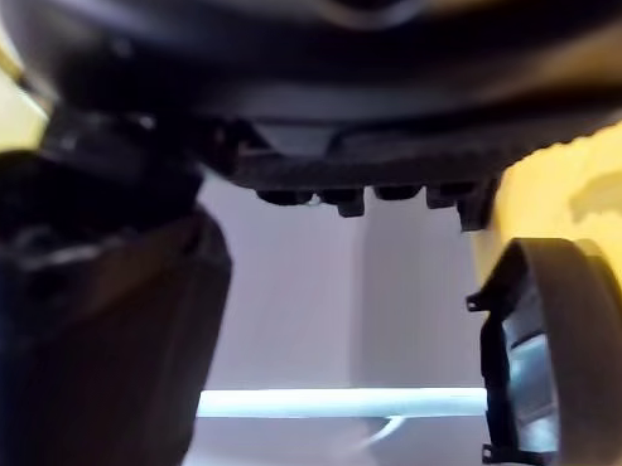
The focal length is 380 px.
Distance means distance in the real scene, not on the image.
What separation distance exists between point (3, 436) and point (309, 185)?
5.8 centimetres

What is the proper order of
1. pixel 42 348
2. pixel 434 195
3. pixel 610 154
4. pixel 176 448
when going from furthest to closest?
1. pixel 610 154
2. pixel 434 195
3. pixel 176 448
4. pixel 42 348

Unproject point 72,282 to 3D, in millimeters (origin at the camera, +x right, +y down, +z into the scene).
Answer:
(-29, 6, 47)

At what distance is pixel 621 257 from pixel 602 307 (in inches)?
2.22

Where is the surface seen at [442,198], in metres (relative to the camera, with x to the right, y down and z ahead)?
(0.035, -0.009, 0.101)

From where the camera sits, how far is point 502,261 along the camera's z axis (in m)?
0.256

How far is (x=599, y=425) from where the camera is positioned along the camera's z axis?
0.147 meters

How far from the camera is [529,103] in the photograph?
0.171ft

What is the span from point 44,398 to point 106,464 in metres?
0.020

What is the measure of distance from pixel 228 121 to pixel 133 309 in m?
0.031

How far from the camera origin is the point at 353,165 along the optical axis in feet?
0.220

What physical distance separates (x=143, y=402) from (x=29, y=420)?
18 mm

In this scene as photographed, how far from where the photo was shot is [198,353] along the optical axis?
75 mm

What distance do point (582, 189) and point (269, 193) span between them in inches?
10.20

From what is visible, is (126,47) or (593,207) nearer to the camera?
(126,47)

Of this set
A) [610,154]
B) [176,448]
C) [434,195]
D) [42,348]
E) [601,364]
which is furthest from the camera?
[610,154]

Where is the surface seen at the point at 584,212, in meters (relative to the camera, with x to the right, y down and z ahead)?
(0.187, -0.014, 0.253)

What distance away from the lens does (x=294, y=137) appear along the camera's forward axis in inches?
2.34

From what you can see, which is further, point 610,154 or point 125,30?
point 610,154

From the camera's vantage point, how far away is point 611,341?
16.1cm

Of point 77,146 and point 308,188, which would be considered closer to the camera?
point 77,146

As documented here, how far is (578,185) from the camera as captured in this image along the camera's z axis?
26.5cm

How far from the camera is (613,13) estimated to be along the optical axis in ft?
0.143
